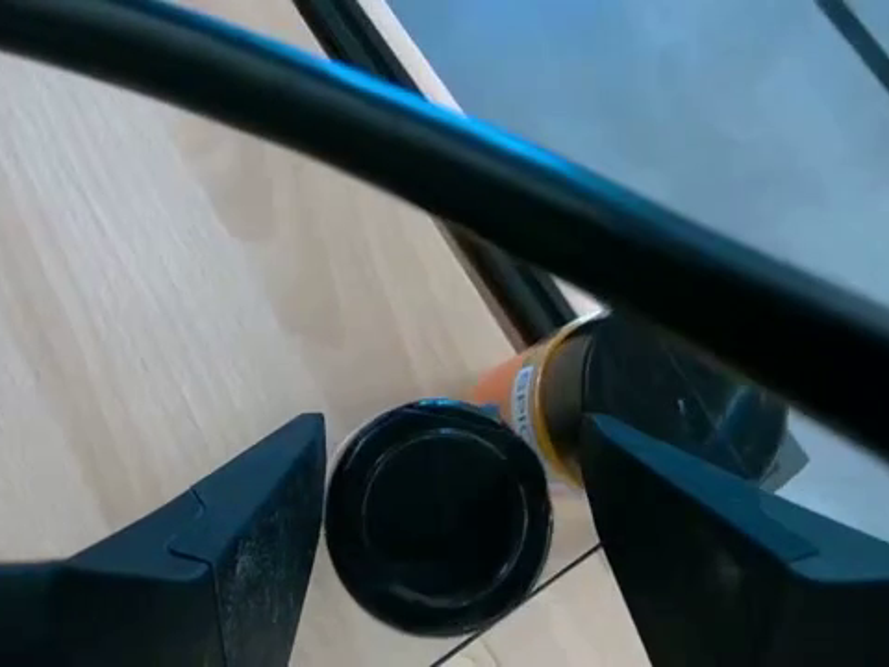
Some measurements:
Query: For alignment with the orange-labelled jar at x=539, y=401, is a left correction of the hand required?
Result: no
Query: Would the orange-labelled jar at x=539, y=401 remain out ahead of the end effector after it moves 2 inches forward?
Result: no
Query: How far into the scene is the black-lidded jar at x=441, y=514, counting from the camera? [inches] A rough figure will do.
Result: 4 inches
